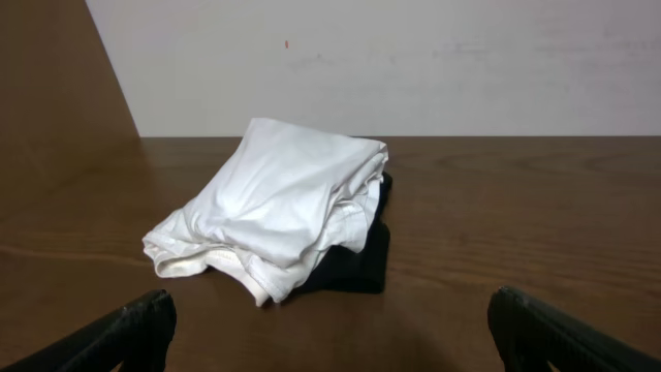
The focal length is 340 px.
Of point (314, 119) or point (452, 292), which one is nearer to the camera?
point (452, 292)

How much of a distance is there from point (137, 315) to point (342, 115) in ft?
1.794

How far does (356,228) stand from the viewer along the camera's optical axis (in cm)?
30.3

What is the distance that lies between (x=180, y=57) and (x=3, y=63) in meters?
0.234

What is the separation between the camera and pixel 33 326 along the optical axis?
300mm

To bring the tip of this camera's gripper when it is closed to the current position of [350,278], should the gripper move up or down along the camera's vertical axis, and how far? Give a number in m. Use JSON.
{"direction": "down", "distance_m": 0.048}

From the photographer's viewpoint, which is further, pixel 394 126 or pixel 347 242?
pixel 394 126

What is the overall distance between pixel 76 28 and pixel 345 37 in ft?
1.486

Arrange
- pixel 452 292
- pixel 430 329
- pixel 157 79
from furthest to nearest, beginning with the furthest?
1. pixel 157 79
2. pixel 452 292
3. pixel 430 329

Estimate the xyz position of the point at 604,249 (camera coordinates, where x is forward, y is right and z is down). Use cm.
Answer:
(33.3, 27.2, 6.3)

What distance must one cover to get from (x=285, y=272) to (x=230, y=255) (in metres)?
0.054

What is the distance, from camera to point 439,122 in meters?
0.579

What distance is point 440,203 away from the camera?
1.386 ft

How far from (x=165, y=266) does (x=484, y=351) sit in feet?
0.974

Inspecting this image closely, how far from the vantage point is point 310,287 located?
0.305 m

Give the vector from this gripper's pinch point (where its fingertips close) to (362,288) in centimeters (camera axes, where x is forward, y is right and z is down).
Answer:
(21.1, 2.7, 6.0)

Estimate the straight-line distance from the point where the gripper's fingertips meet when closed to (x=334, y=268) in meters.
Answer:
0.205

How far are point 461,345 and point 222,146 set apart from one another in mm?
515

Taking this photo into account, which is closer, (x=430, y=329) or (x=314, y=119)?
(x=430, y=329)

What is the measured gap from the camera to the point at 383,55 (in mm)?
536

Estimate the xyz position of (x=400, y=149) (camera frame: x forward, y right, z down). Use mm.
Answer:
(558, 110, -62)

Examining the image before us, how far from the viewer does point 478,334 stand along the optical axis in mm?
265

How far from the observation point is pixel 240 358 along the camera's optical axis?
0.855 feet

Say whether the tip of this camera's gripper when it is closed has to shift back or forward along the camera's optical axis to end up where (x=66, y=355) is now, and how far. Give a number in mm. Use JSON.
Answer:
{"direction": "back", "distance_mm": 36}

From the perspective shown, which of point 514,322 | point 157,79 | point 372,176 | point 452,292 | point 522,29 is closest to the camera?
point 514,322

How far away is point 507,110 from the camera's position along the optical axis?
55.1 centimetres

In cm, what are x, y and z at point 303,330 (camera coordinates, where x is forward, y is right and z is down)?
(27.9, -2.6, 12.0)
